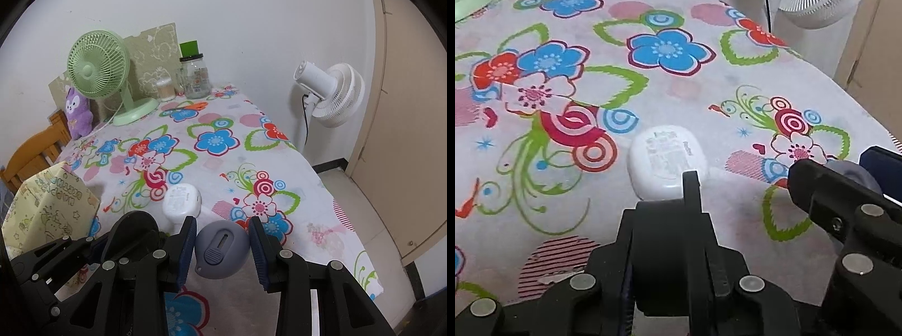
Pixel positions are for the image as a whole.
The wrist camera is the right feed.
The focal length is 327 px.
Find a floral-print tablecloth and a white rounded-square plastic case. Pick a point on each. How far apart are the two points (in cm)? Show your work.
Floral-print tablecloth: pixel (607, 52), depth ≈ 30.0 cm
White rounded-square plastic case: pixel (666, 159), depth ≈ 18.5 cm
Difference in the image plane ≈ 10.8 cm
Depth difference = 30.0 − 18.5 = 11.5 cm
Total distance = √(difference in the image plane² + depth difference²) = √(10.8² + 11.5²) = 15.8 cm
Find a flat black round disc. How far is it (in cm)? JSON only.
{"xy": [666, 259], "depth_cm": 8.8}
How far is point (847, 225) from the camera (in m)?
0.083
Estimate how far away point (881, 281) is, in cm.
4.9
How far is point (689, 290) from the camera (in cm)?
7.1
